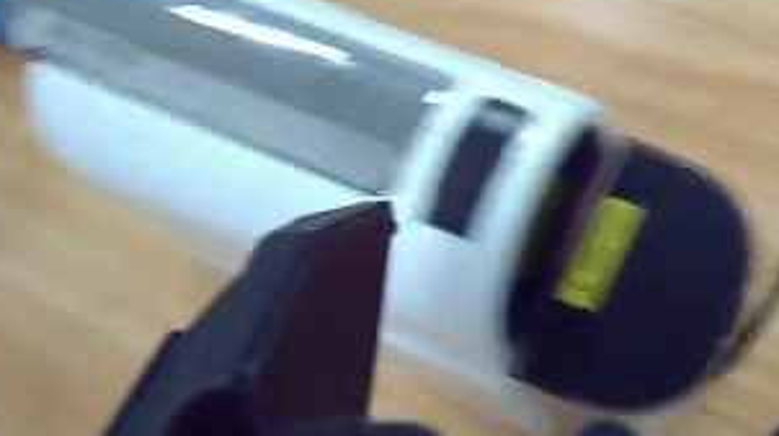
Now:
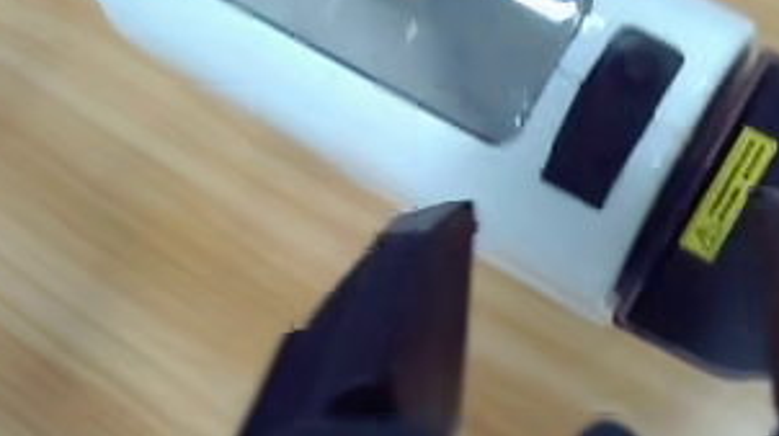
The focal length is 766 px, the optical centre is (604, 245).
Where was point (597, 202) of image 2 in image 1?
[474, 238]
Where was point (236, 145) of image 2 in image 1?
[165, 305]
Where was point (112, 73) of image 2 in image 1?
[50, 250]
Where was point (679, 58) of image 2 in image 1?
[533, 117]
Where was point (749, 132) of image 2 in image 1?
[616, 201]
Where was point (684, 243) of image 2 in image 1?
[567, 297]
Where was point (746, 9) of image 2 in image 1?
hidden
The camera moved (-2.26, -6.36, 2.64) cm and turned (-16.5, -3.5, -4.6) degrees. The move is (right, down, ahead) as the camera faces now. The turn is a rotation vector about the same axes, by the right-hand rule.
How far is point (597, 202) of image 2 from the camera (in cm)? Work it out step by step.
Same point in image 1: (474, 238)
Lens distortion: small
With the camera's turn undone = (474, 238) rotated by (16.5, 3.5, 4.6) degrees = (527, 3)
Disparity in y = 3 - 202 = -199 px
Pixels from centre = 3 - 245 = -242 px
Depth = (focal length * move down - pixels from centre * move ahead) / disparity = (766 * (-6.36) - (-242) * 2.64) / (-199) = (-4871.76 - (-638.88)) / (-199) = -4232.88 / (-199) = 21.3 cm
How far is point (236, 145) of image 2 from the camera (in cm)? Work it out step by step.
Same point in image 1: (165, 305)
Lens distortion: small
With the camera's turn undone = (165, 305) rotated by (16.5, 3.5, 4.6) degrees = (221, 50)
Disparity in y = 50 - 145 = -95 px
Pixels from centre = 50 - 245 = -195 px
Depth = (focal length * move down - pixels from centre * move ahead) / disparity = (766 * (-6.36) - (-195) * 2.64) / (-95) = (-4871.76 - (-514.8)) / (-95) = -4356.96 / (-95) = 45.9 cm
